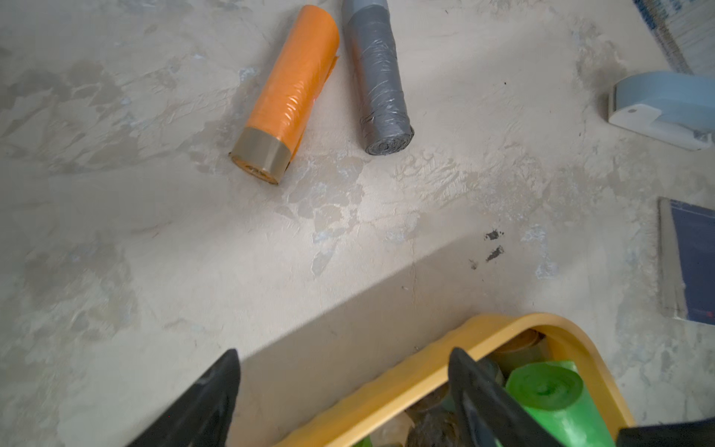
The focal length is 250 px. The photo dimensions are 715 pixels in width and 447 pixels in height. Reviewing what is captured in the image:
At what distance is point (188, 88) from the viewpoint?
23.4 cm

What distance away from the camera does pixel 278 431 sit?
0.696 feet

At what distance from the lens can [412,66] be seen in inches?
10.67

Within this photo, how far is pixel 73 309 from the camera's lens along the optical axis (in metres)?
0.202

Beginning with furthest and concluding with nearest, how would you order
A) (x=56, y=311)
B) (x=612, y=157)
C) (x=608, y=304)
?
(x=612, y=157)
(x=608, y=304)
(x=56, y=311)

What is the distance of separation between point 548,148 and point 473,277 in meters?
0.170

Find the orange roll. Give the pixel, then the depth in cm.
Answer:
(294, 88), 20.5 cm

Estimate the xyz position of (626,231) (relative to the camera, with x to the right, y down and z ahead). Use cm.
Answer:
(32.5, 1.7, 28.8)

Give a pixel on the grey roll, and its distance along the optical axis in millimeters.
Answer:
(381, 77), 216 millimeters

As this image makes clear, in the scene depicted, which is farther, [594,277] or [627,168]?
[627,168]

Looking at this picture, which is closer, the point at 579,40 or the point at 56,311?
the point at 56,311

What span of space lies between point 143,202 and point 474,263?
31.5 centimetres

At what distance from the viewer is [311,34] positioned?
0.717 feet

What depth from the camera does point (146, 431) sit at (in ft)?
0.202

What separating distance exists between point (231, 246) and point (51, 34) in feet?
0.785

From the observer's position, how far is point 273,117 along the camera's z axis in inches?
7.87

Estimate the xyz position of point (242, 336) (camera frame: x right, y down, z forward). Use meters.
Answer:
(-0.090, 0.098, 0.218)

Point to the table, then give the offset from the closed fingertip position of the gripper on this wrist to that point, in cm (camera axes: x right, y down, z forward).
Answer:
[155, 232], offset (-16.5, -3.8, 12.2)

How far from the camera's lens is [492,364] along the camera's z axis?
216 millimetres

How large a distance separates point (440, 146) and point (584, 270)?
0.670 ft
